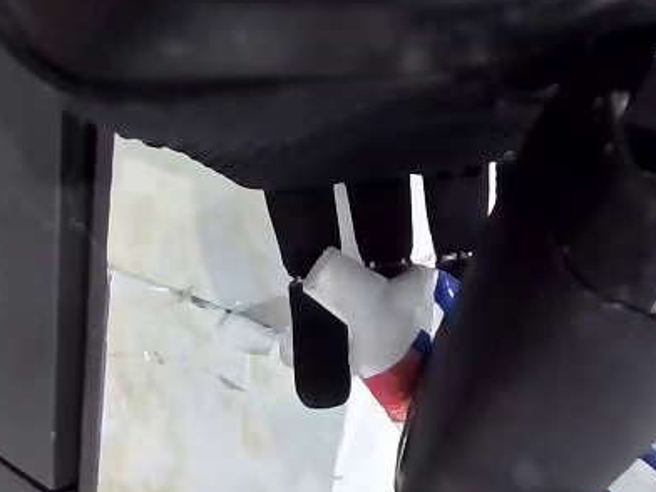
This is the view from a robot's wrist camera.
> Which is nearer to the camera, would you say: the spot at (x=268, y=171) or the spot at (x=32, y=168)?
the spot at (x=268, y=171)
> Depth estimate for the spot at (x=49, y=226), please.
29.2 centimeters
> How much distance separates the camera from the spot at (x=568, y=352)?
5.2 centimeters
